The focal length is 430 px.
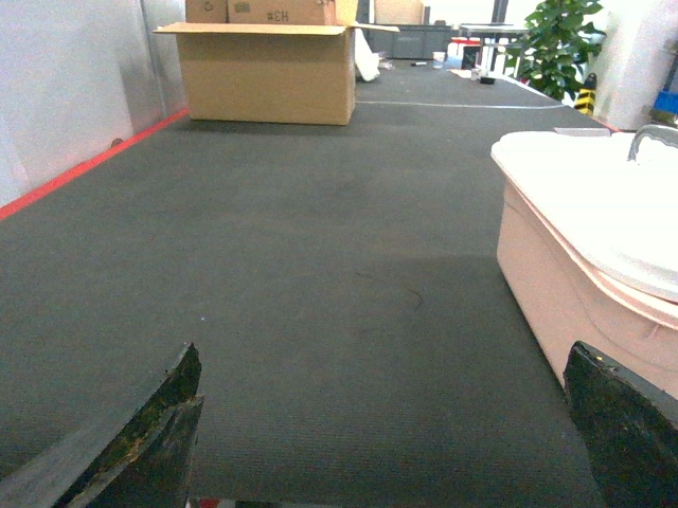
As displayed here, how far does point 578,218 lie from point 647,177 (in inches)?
4.99

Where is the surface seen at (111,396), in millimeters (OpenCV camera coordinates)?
(-205, 115, 369)

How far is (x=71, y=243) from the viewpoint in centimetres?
60.3

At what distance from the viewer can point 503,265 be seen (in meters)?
0.514

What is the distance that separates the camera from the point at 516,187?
42.8 centimetres

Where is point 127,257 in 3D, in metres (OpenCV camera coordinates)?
(-0.295, -0.009, 0.571)

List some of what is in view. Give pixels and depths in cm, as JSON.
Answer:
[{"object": "box", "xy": [550, 287], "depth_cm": 37.9}]

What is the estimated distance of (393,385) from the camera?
383mm

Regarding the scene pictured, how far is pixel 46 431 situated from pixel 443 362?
0.342 metres

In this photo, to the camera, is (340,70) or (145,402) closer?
(145,402)

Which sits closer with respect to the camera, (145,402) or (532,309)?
(145,402)

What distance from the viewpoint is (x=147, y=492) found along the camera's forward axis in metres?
0.075

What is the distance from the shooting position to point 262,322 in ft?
1.494

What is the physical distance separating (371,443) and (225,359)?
0.162m

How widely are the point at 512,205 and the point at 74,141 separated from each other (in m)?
0.898

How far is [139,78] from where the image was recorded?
1140 millimetres

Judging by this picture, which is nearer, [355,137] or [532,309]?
[532,309]

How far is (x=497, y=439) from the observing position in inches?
13.37
